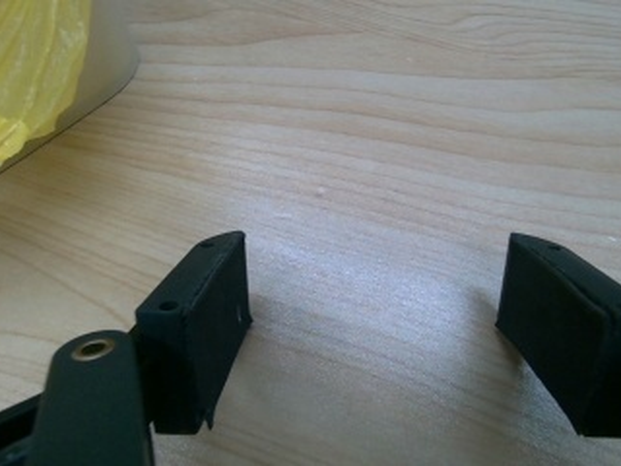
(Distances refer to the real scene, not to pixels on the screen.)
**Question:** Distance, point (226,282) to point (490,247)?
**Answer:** 7.4 cm

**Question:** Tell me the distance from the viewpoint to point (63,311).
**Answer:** 11.2 cm

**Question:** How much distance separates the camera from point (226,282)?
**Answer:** 8.0 cm

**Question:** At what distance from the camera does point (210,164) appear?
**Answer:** 13.4 cm

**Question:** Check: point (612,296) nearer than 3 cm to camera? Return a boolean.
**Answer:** false

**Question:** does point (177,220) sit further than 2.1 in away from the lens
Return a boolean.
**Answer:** true

